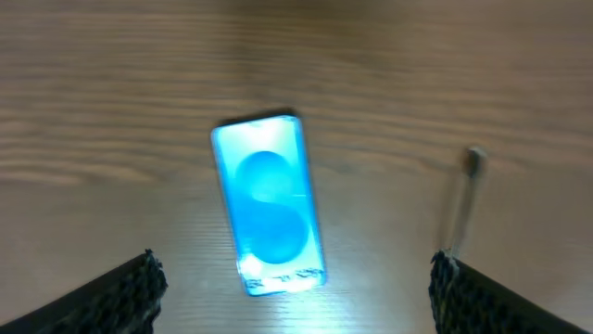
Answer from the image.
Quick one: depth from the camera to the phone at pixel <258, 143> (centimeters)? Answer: 25.8 cm
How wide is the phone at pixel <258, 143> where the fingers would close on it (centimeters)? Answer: 7.4 cm
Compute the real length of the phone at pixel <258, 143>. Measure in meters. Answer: 0.159 m
